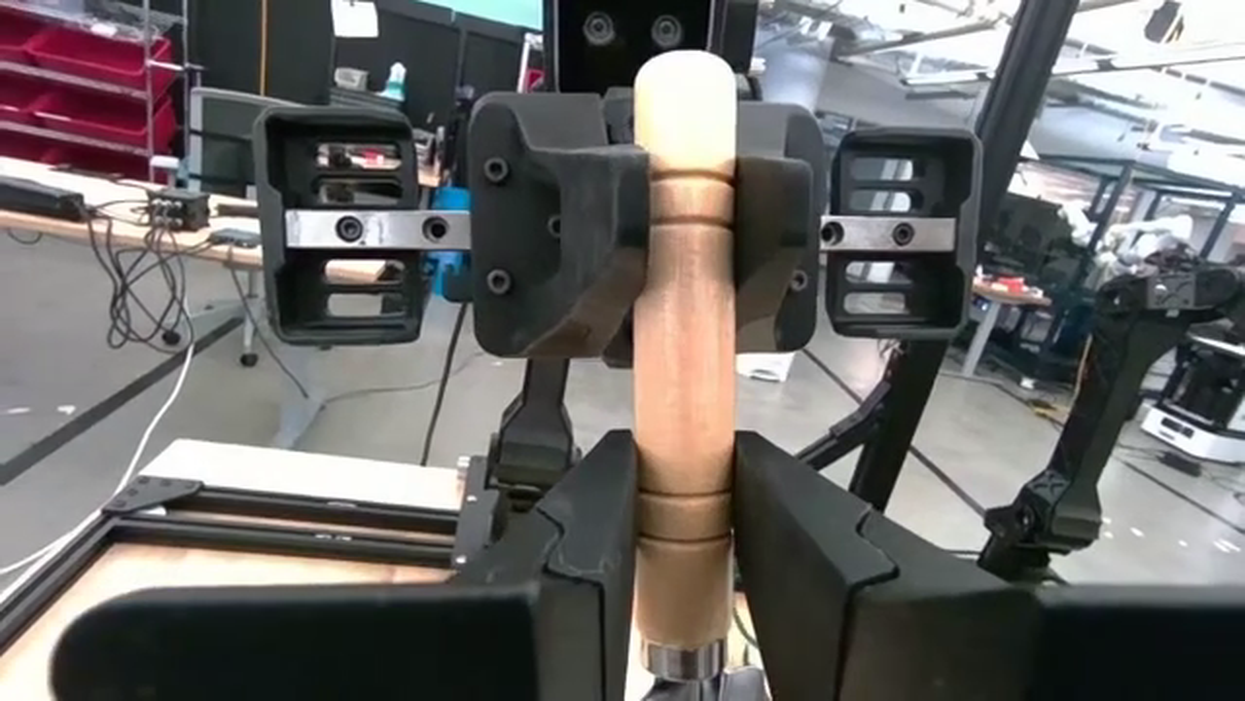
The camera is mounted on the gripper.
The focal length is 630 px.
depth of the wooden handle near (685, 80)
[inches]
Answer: 3.7in
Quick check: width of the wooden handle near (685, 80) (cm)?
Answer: 1.5cm
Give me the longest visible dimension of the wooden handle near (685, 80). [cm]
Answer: 9.1cm
